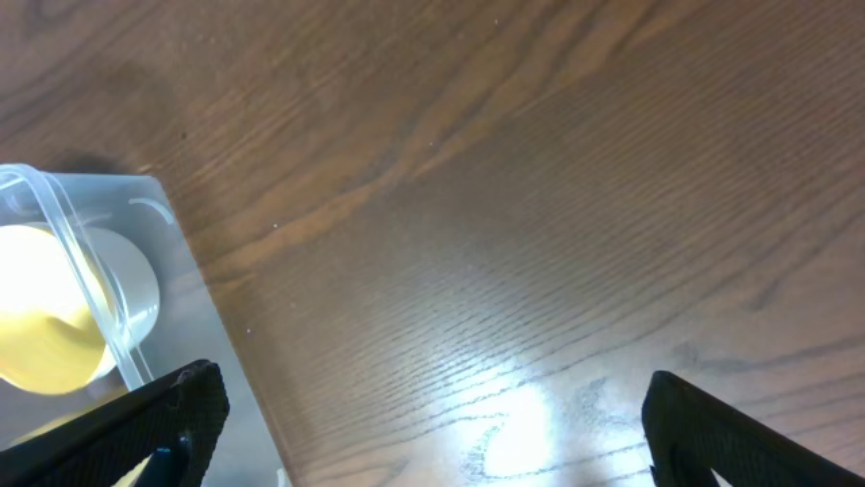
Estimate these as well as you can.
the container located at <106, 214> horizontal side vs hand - Left
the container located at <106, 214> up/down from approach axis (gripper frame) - Down by 2.6 centimetres
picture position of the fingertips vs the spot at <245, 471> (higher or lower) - Higher
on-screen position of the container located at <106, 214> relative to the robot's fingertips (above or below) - Above
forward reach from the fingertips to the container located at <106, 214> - 18.0 centimetres
